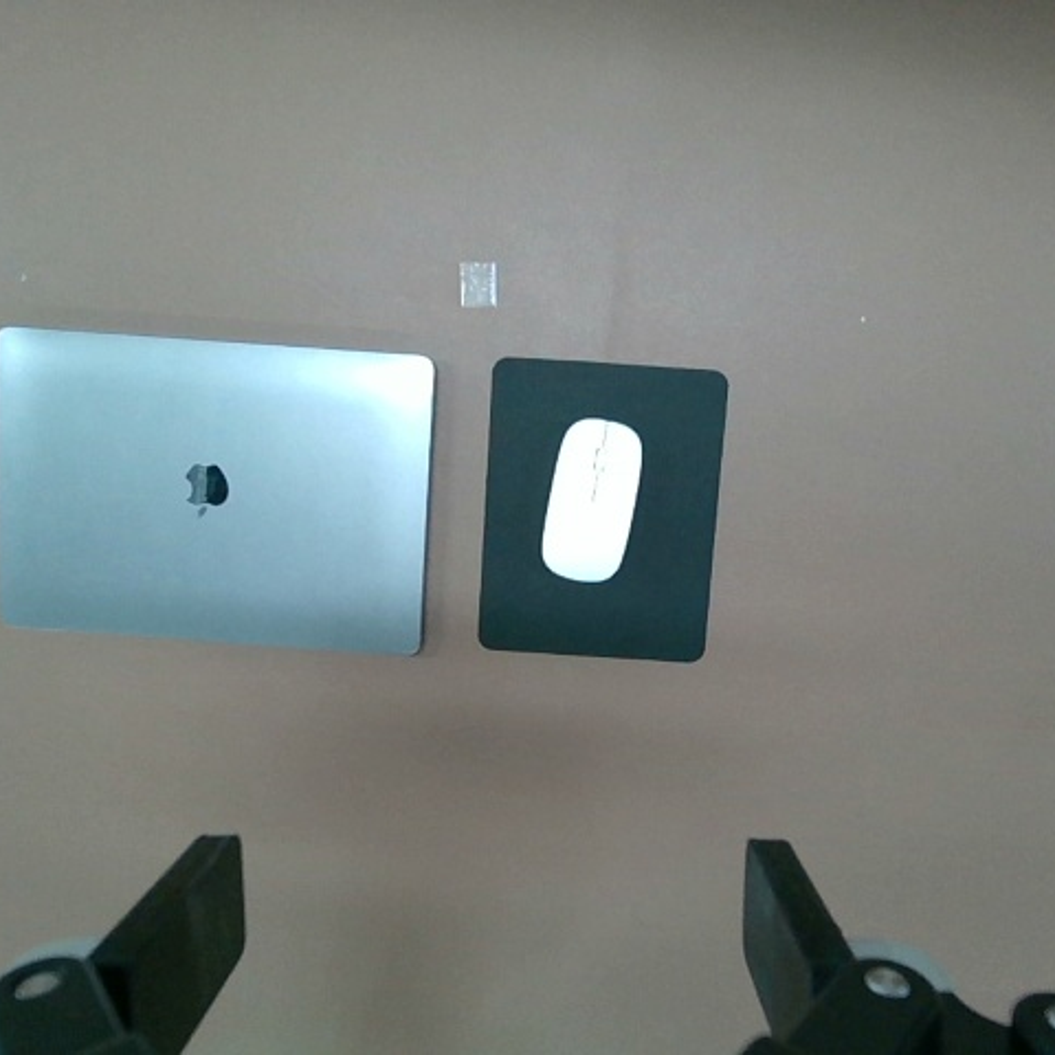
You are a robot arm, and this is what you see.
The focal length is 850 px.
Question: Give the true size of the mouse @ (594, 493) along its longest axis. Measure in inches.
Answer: 4.5in

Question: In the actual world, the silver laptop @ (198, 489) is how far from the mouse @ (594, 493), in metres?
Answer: 0.277m

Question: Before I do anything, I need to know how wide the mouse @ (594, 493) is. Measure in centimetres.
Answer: 6.0cm

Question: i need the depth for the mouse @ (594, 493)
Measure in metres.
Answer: 0.601m

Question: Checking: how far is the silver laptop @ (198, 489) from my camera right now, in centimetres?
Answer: 59.3cm

